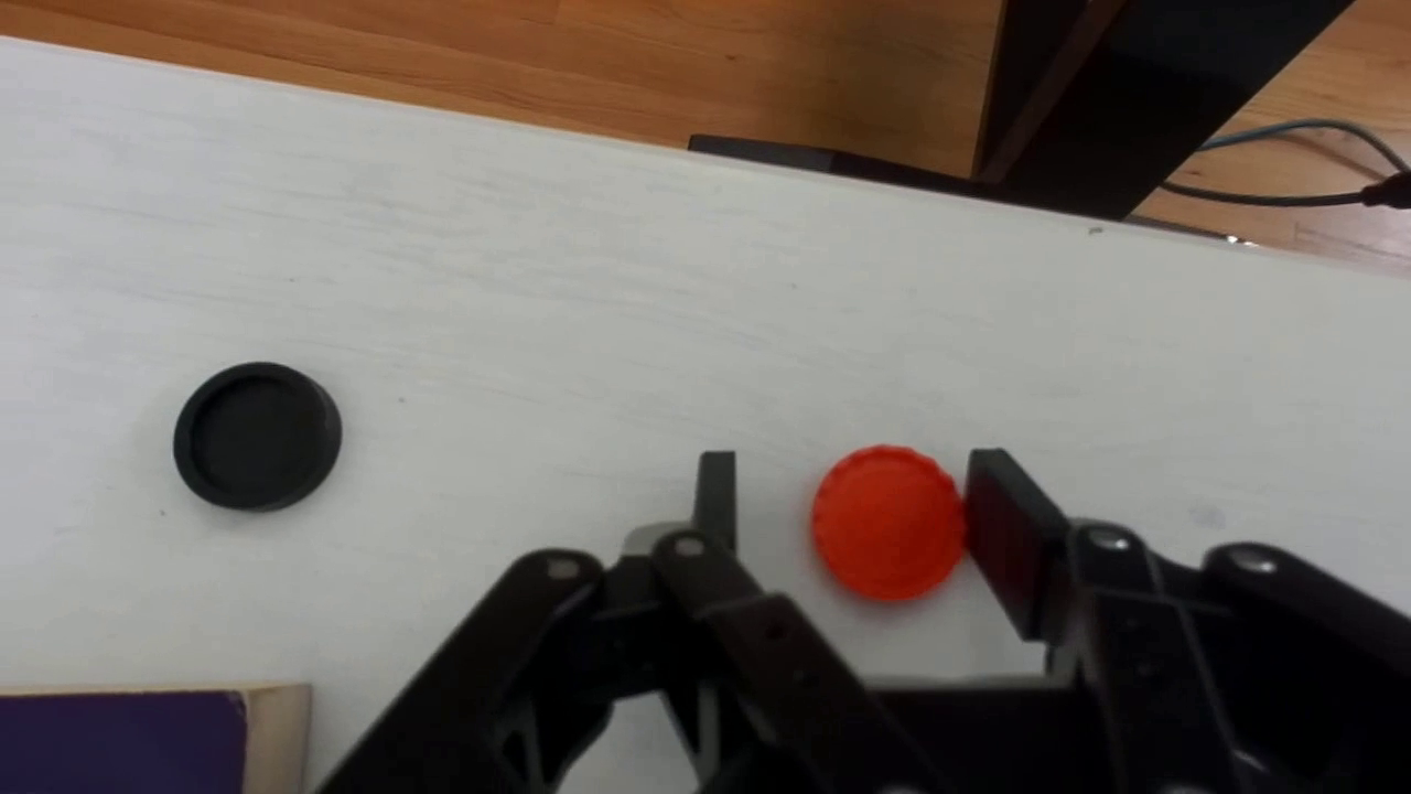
**Question:** how wide would u say the black disc at (258, 436) is
(Unit: cm)
**Answer:** 3.3 centimetres

**Question:** Along the viewing direction, how far away is the red-orange disc at (887, 524)? (Unit: cm)
**Answer:** 16.8 centimetres

**Question:** What is the depth value of the black disc at (258, 436)? (Unit: cm)
**Answer:** 17.0 centimetres

